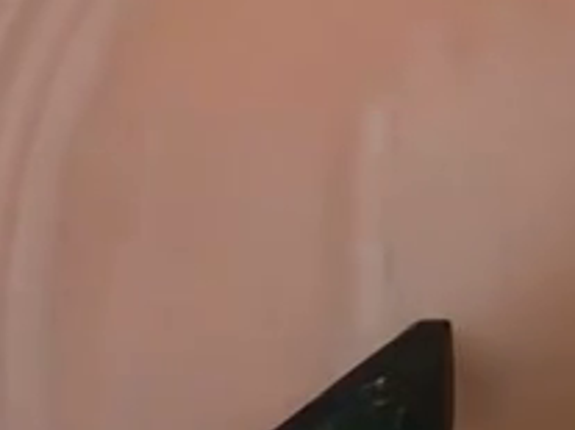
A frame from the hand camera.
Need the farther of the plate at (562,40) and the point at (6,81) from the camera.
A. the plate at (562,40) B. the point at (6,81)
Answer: B.
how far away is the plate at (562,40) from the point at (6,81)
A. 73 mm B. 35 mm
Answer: A.
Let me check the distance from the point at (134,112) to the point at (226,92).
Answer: 13 mm
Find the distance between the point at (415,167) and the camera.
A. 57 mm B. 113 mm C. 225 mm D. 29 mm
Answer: B.
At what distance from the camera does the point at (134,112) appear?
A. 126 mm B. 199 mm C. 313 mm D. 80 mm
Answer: A.
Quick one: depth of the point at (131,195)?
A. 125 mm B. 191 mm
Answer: A.
